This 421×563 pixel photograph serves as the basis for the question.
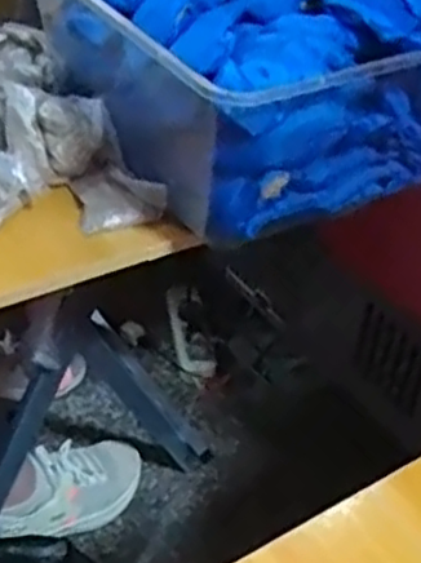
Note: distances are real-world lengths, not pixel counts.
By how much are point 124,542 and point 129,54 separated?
2.171ft

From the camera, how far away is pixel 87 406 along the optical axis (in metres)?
1.250

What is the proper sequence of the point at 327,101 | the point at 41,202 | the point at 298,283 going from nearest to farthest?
the point at 327,101
the point at 41,202
the point at 298,283

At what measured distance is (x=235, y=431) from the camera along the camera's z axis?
1.261 metres

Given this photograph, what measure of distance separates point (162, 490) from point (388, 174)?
604mm

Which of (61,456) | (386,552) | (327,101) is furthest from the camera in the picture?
(61,456)

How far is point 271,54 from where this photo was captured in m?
0.607

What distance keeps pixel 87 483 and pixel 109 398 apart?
0.247 meters

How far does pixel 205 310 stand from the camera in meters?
1.427

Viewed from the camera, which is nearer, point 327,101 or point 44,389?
point 327,101

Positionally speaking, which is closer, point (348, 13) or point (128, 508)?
point (348, 13)

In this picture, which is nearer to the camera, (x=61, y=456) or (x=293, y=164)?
(x=293, y=164)

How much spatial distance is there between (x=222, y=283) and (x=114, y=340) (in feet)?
0.693

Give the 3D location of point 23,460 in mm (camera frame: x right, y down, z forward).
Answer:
(-210, 201, 930)

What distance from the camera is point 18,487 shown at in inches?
37.24

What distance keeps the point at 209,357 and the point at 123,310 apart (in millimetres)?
175

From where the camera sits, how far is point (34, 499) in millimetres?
986

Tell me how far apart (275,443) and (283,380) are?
0.187 m

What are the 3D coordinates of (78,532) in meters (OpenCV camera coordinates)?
(-0.165, 0.314, 1.032)

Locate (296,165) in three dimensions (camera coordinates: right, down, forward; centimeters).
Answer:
(6.2, -8.3, 61.9)

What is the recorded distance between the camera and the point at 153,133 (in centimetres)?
71.1

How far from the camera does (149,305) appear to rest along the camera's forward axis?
1.404 meters

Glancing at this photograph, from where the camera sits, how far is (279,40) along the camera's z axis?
0.633 meters
